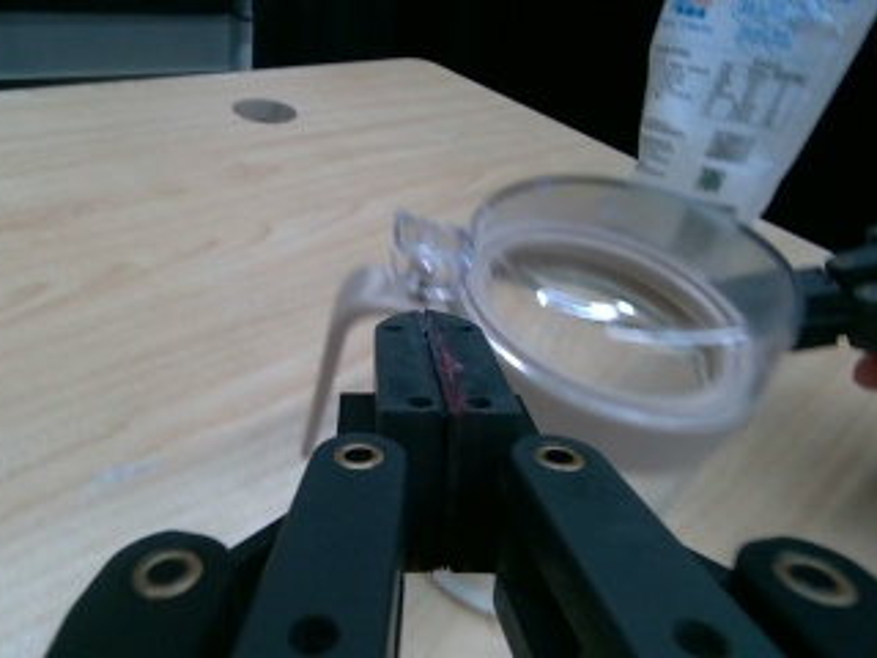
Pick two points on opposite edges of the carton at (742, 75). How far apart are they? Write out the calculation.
Actual size ≈ 9.1 cm
Endpoints: (656, 32), (820, 115)
Apparent size = √((820 - 656)² + (115 - 32)²) = 184 px
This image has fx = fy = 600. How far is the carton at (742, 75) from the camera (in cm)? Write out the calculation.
Depth = focal length × actual size / apparent size = 600 × 9.1 / 184 = 29.7 cm
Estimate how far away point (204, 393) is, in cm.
23.0
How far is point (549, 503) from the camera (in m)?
0.06
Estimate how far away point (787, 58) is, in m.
0.29
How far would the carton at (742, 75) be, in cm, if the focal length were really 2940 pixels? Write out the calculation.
Depth = focal length × actual size / apparent size = 2940 × 9.1 / 184 = 145.4 cm
